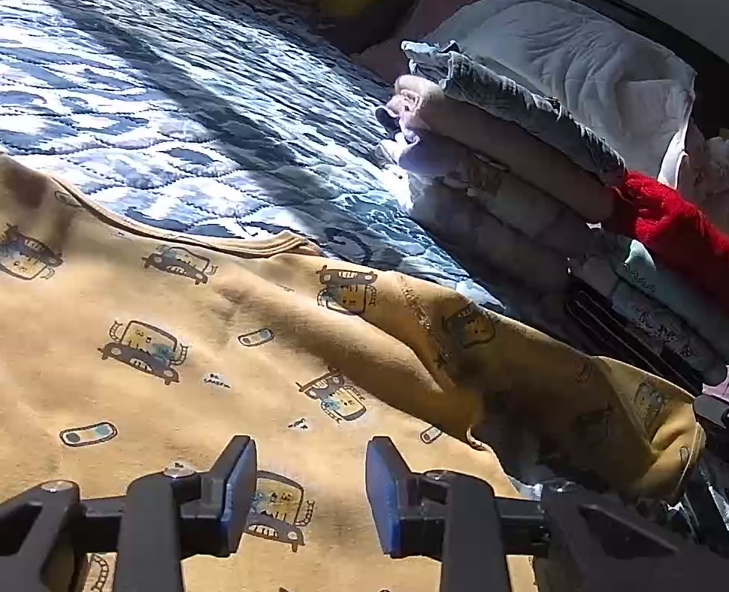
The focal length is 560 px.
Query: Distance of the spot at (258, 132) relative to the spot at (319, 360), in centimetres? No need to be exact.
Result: 29 cm
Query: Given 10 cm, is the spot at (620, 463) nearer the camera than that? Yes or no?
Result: no
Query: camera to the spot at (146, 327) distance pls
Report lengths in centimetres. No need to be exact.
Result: Maybe 22 cm.
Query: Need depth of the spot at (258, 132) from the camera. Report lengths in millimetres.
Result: 491 mm.
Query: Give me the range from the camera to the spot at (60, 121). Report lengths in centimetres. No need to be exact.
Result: I'd estimate 31 cm.
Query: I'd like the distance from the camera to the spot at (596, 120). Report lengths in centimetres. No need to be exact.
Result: Looks like 90 cm.
